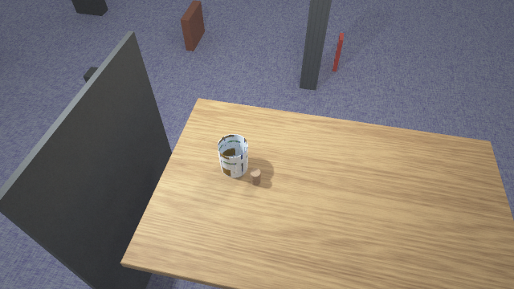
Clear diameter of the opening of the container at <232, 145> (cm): 9.2
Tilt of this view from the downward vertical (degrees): 40
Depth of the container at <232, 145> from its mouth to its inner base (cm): 10.7
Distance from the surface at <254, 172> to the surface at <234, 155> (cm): 13.3
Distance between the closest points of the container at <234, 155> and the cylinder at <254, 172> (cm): 2.8
